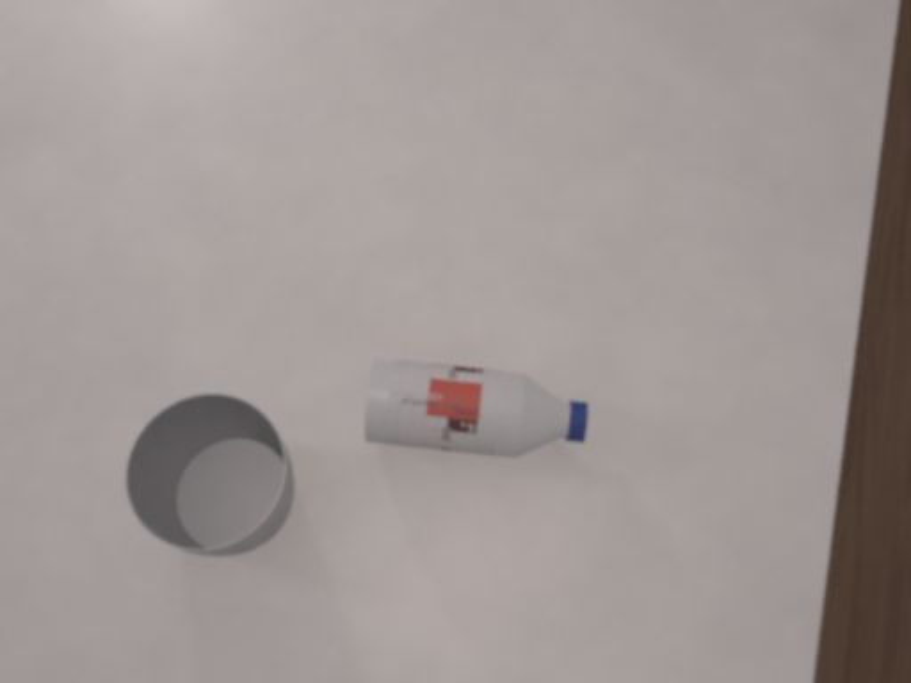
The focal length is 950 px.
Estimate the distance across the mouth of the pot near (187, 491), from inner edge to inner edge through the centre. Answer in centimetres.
10.4
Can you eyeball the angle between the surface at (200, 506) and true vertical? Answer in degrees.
90
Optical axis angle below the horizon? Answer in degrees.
70
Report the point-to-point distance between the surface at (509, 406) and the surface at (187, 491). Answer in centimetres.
25.2
